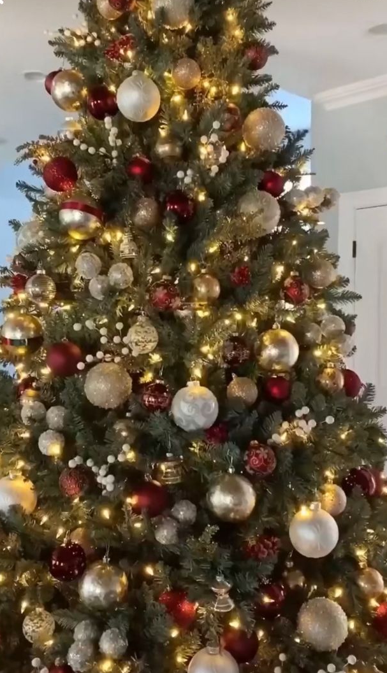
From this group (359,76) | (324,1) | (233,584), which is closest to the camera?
(233,584)

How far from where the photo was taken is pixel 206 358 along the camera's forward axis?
1.16 m

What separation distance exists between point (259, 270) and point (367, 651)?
0.71 metres

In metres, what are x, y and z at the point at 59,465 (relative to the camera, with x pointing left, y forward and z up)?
(0.25, 1.16, -0.24)

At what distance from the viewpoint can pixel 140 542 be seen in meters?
1.13

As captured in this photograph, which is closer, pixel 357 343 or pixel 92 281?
pixel 92 281

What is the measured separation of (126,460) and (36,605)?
31 cm

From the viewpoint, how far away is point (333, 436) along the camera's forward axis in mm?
1141

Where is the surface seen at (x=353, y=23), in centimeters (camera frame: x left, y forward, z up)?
(-57, 227, 111)

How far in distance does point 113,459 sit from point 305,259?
22.0 inches

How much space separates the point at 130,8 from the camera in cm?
126

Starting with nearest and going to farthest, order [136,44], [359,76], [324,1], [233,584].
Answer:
1. [233,584]
2. [136,44]
3. [324,1]
4. [359,76]

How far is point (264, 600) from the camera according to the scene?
42.1 inches

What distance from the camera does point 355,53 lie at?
99.2 inches

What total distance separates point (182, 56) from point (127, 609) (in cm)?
103

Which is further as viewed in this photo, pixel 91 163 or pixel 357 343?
pixel 357 343

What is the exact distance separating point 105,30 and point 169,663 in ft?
4.00

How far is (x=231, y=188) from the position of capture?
1203mm

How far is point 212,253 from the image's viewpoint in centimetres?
118

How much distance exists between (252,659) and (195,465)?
333mm

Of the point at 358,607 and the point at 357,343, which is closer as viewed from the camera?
the point at 358,607

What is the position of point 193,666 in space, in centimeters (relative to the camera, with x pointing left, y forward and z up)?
(0, 100, -52)

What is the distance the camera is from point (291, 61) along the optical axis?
2.60 meters
